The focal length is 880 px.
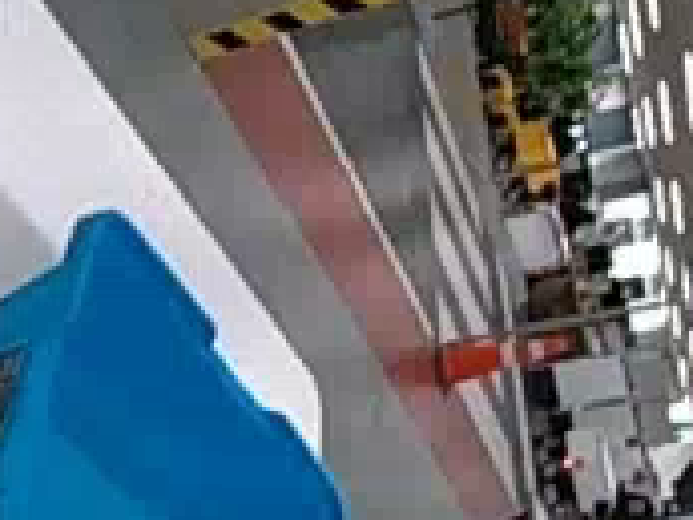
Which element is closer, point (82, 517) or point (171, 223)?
point (82, 517)

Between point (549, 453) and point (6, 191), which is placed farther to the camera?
point (549, 453)

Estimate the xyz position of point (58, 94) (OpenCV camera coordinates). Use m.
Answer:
(-0.175, -0.100, 0.520)

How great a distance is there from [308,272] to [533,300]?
185.94 inches

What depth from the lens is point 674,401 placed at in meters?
7.907

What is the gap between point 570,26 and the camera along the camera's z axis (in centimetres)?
774.4

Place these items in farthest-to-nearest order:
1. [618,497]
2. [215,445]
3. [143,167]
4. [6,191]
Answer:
[618,497], [143,167], [215,445], [6,191]

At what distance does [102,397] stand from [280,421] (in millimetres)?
118

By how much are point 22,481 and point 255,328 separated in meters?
0.424

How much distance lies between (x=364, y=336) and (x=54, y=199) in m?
3.366

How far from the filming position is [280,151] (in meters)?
3.255

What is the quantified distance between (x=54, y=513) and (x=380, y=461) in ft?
11.222

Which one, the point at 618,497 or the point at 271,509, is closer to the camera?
the point at 271,509

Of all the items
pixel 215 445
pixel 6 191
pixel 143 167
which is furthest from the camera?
pixel 143 167

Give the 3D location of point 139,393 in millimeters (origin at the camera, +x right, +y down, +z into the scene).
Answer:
(-115, 74, 478)

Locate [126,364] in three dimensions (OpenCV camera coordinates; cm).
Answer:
(-11.8, 5.6, 46.1)

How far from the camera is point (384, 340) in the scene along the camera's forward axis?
4148mm

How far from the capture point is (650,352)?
789.7 cm

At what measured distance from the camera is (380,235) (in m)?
4.265

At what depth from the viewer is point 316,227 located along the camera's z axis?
3.535 meters

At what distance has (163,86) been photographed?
8.002 ft

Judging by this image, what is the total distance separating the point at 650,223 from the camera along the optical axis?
7713mm
